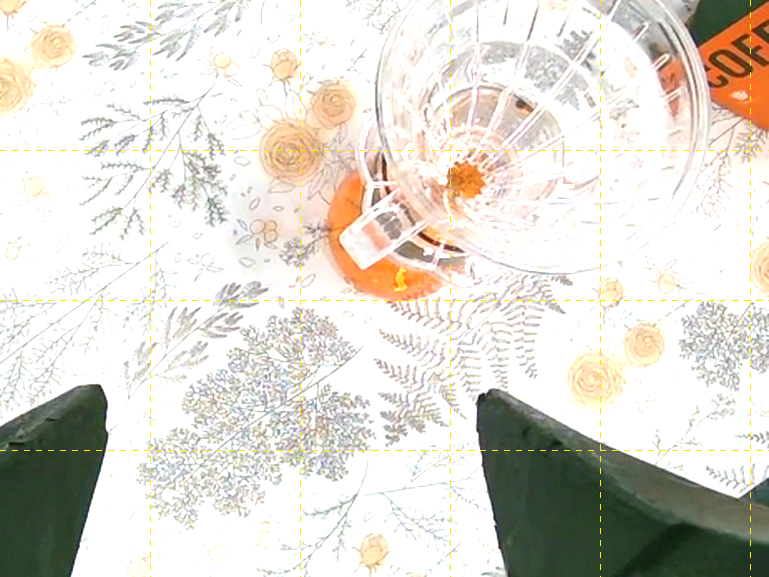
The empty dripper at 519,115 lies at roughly 25.2 centimetres from the camera.
